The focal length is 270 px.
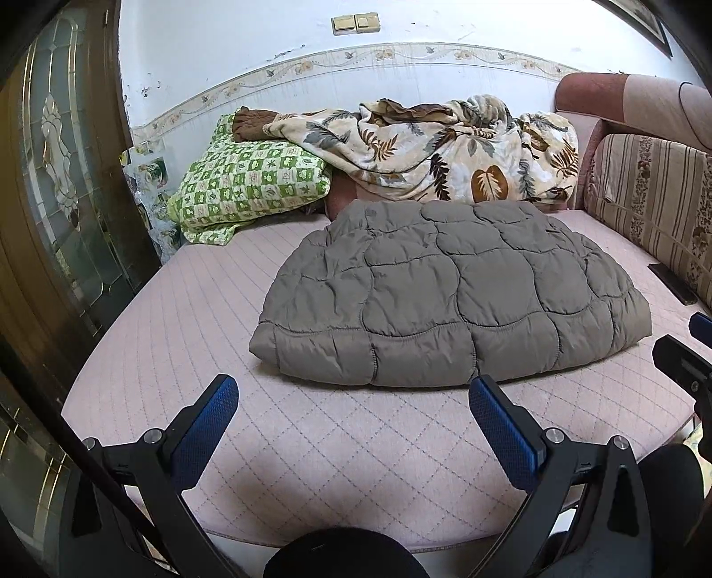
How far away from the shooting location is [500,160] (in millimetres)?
627

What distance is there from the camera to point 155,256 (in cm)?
96.1

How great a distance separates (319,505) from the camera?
187mm

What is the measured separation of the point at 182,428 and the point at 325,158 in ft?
2.30

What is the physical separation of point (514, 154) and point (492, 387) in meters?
0.81

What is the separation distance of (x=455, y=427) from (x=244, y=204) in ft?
2.32

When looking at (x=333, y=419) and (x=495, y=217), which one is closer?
(x=333, y=419)

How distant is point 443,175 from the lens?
66.9 cm

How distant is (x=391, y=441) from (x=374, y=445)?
1.7 cm

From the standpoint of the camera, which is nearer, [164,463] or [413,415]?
[164,463]

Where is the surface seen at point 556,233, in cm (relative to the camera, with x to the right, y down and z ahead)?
(30.8, -9.7, 32.8)

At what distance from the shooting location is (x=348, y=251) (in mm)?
361

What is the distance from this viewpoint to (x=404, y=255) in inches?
12.57

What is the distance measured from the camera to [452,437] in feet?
0.74

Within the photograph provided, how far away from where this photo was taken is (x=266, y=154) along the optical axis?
0.64m

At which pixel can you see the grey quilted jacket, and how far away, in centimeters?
(449,293), 26.8 centimeters

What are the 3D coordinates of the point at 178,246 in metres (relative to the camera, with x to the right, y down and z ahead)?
(-0.737, -0.210, 0.961)

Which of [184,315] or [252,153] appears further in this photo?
[252,153]
